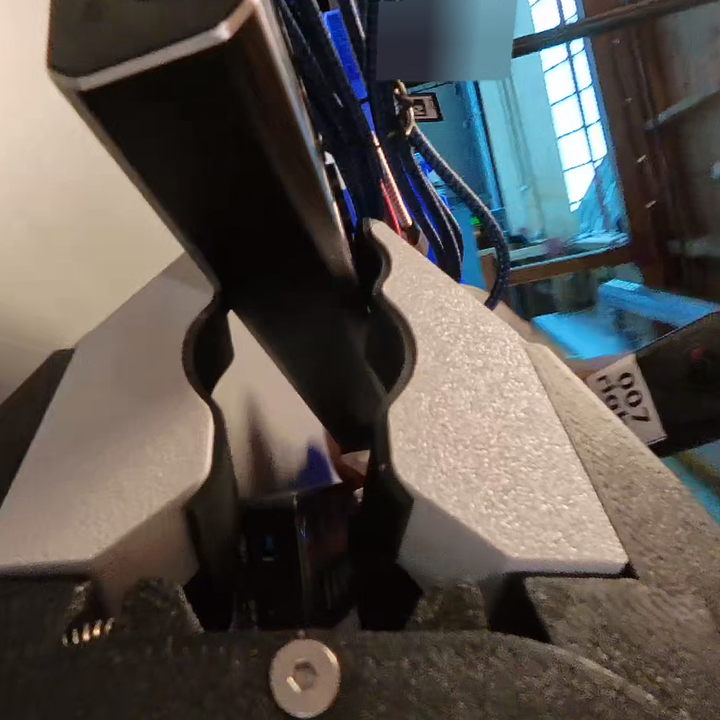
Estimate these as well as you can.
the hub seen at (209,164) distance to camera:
7.4 centimeters
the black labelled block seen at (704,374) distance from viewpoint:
25.1 centimeters
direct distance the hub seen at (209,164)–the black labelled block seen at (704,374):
23.7 centimeters
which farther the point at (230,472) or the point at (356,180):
the point at (356,180)
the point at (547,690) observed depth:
5.6 centimeters
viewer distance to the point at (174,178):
7.6 centimeters
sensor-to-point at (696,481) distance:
502.8 centimeters
